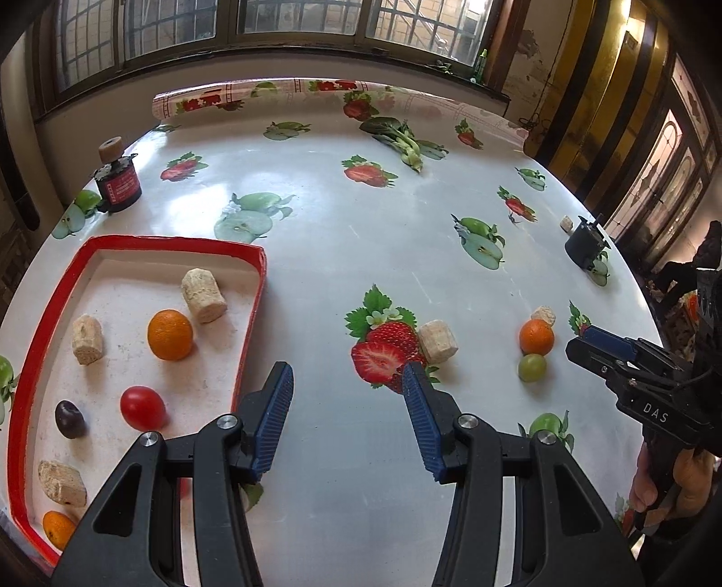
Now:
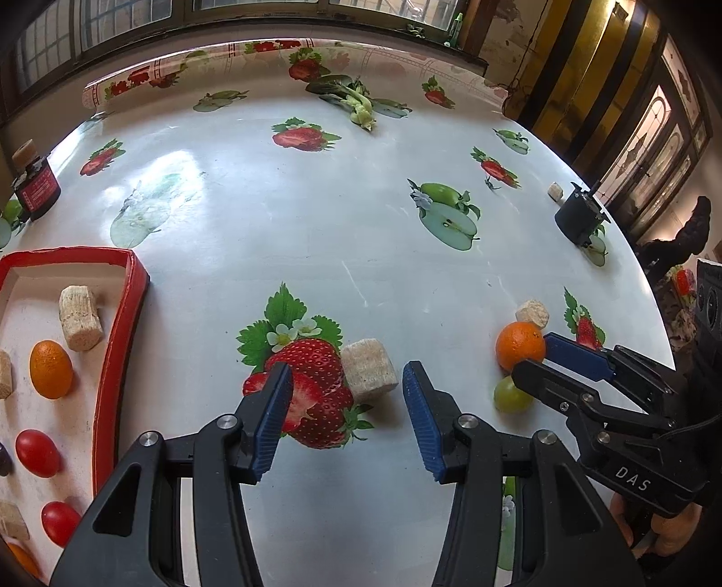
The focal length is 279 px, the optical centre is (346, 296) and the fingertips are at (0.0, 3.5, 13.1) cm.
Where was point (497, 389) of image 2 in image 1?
[520, 363]
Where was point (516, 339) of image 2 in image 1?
[533, 329]
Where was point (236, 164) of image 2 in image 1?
[320, 191]
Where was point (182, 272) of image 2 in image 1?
[293, 270]
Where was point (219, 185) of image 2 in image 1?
[311, 207]
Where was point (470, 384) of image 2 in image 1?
[501, 360]
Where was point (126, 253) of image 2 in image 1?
[257, 249]
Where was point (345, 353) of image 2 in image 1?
[423, 329]
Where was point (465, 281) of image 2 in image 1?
[495, 291]
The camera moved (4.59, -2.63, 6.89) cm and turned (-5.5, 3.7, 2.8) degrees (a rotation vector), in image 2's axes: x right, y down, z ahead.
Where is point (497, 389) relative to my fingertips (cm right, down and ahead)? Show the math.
Same point in image 1: (520, 363)
Lens distortion: significant, but it mostly cancels in the depth
Corrected for the turn = (520, 363) rotated by (5.5, -3.7, -2.8) degrees = (496, 326)
Disparity in y = 326 - 389 = -63 px
Pixels from centre = 326 - 296 = 30 px
Depth = (focal length * move down - pixels from centre * move ahead) / disparity = (279 * (-2.63) - 30 * 6.89) / (-63) = (-733.77 - 206.7) / (-63) = -940.47 / (-63) = 14.9 cm
Right of the camera ≈ 9.4 cm
Down from the camera ≈ 5.8 cm
From the fingertips = (right, down, depth) - fingertips = (9.4, 5.8, 14.9) - (0.0, 3.5, 13.1) = (9.4, 2.3, 1.8) cm
Between the fingers? no
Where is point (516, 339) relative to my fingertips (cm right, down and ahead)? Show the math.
Same point in image 1: (533, 329)
Lens distortion: significant, but it mostly cancels in the depth
Corrected for the turn = (533, 329) rotated by (5.5, -3.7, -2.8) degrees = (508, 293)
Disparity in y = 293 - 339 = -46 px
Pixels from centre = 293 - 296 = -3 px
Depth = (focal length * move down - pixels from centre * move ahead) / disparity = (279 * (-2.63) - (-3) * 6.89) / (-46) = (-733.77 - (-20.67)) / (-46) = -713.1 / (-46) = 15.5 cm
Right of the camera ≈ 11.0 cm
Down from the camera ≈ 2.8 cm
From the fingertips = (right, down, depth) - fingertips = (11.0, 2.8, 15.5) - (0.0, 3.5, 13.1) = (11.0, -0.7, 2.4) cm
Between the fingers? no
